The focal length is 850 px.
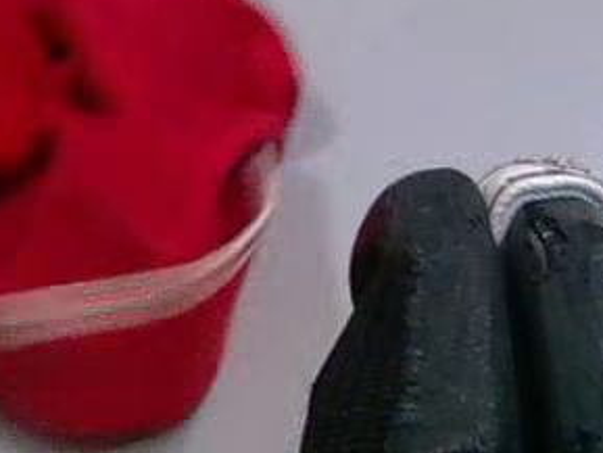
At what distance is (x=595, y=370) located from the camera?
0.200 ft

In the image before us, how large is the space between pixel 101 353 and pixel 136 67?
9.7 centimetres

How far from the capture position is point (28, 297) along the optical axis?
8.57 inches

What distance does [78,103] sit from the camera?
258mm

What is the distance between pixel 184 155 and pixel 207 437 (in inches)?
3.03

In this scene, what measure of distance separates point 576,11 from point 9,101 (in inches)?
10.32

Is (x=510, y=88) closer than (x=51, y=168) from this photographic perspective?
No

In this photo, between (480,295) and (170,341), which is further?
(170,341)

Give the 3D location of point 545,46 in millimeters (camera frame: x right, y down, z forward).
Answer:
(108, -79, 362)

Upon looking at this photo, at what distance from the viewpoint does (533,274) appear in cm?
7.4

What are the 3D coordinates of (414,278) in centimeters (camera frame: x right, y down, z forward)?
(0.9, 0.4, 7.0)

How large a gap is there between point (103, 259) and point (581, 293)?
0.170m

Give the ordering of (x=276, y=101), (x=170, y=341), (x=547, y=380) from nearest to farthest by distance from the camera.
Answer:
(x=547, y=380) < (x=170, y=341) < (x=276, y=101)

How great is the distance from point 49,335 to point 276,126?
0.100 m

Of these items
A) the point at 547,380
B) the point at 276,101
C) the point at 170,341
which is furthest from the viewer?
the point at 276,101

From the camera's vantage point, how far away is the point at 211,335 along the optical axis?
0.228 meters

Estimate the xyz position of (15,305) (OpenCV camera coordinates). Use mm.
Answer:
(-67, 19, 216)

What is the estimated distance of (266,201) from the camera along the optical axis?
24.4 centimetres

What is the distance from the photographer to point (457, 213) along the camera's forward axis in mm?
81

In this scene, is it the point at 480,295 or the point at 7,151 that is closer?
the point at 480,295

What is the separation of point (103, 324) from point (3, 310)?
24mm

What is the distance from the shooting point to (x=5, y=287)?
0.725 feet

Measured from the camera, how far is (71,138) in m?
0.242
